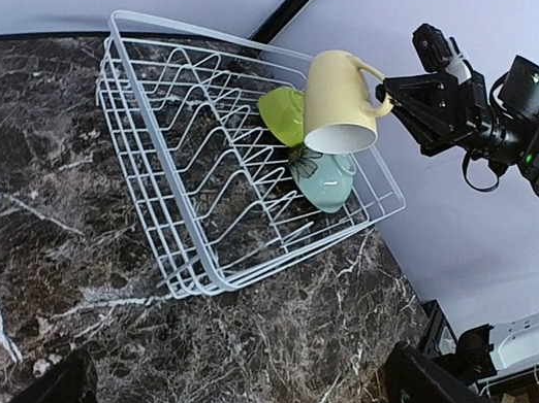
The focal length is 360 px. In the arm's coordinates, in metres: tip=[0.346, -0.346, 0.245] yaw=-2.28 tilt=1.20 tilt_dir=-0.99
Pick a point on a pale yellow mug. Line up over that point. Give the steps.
Pale yellow mug: pixel (340, 113)
Spot straight below the gripper: (78, 393)
Gap right in the image ≈ 0.147 m
Gap up in the image ≈ 0.249 m
Image right, in the arm's axes = (cos(yaw), sin(yaw)) = (cos(-2.28), sin(-2.28)) = (-0.651, -0.759)
Image up, in the arm's axes = (-sin(yaw), cos(yaw)) = (0.759, -0.651)
Move = gap right × image right + gap up × image up = 0.147 × (-0.651, -0.759) + 0.249 × (0.759, -0.651) = (0.093, -0.274) m
Target = tip + move = (0.346, -0.346) + (0.093, -0.274) = (0.439, -0.620) m
Distance to move = √(0.093² + (-0.274)²) = 0.289 m
Lined up already (within 0.02 m)? 0.289 ≥ 0.02, so no
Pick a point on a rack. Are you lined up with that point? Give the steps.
Rack: pixel (227, 220)
Spot straight below the gripper: (78, 393)
Gap right in the image ≈ 0.142 m
Gap up in the image ≈ 0.226 m
Image right, in the arm's axes = (cos(yaw), sin(yaw)) = (cos(-2.28), sin(-2.28)) = (-0.651, -0.759)
Image up, in the arm's axes = (-sin(yaw), cos(yaw)) = (0.759, -0.651)
Move = gap right × image right + gap up × image up = 0.142 × (-0.651, -0.759) + 0.226 × (0.759, -0.651) = (0.079, -0.255) m
Target = tip + move = (0.346, -0.346) + (0.079, -0.255) = (0.425, -0.601) m
Distance to move = √(0.079² + (-0.255)²) = 0.267 m
Lined up (within 0.02 m)? 0.267 ≥ 0.02, so no
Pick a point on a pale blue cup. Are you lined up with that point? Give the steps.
Pale blue cup: pixel (321, 175)
Spot straight below the gripper: (78, 393)
Gap right in the image ≈ 0.261 m
Gap up in the image ≈ 0.311 m
Image right, in the arm's axes = (cos(yaw), sin(yaw)) = (cos(-2.28), sin(-2.28)) = (-0.651, -0.759)
Image up, in the arm's axes = (-sin(yaw), cos(yaw)) = (0.759, -0.651)
Move = gap right × image right + gap up × image up = 0.261 × (-0.651, -0.759) + 0.311 × (0.759, -0.651) = (0.066, -0.401) m
Target = tip + move = (0.346, -0.346) + (0.066, -0.401) = (0.412, -0.747) m
Distance to move = √(0.066² + (-0.401)²) = 0.406 m
Lined up (within 0.02 m)? 0.406 ≥ 0.02, so no
